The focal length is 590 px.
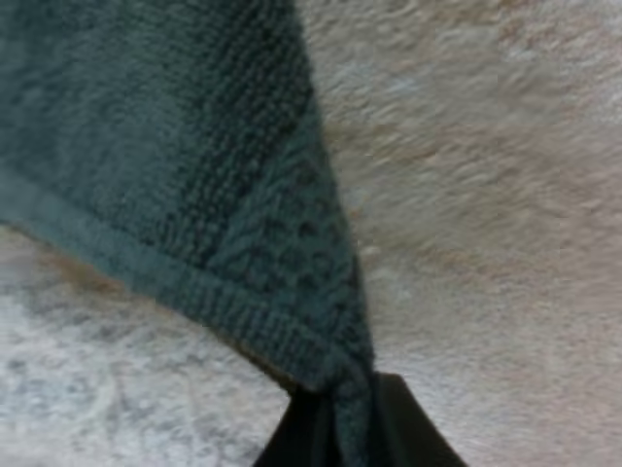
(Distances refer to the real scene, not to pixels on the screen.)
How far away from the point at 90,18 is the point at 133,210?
39 millimetres

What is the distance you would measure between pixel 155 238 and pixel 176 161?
0.056ft

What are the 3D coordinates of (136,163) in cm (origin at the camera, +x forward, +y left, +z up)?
(12.4, 3.8, 1.6)

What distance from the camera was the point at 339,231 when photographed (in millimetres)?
136

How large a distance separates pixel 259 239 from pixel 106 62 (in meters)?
0.047

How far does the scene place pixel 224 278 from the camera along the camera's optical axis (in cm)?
12.6

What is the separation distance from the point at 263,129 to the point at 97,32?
3.8cm

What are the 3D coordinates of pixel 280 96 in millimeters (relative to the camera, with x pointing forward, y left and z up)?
(126, 8, 31)

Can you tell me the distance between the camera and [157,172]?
0.124m

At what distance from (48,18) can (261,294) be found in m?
0.070

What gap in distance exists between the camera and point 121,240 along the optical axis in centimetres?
12.8

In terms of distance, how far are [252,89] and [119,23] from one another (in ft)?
0.093

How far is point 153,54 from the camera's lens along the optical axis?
120 millimetres

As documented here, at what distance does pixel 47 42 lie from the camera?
0.121 meters

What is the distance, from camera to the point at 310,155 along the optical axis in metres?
0.130

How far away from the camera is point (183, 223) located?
0.409ft

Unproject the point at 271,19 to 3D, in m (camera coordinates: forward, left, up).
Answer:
(0.118, 0.009, 0.044)

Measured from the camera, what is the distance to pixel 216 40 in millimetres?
119
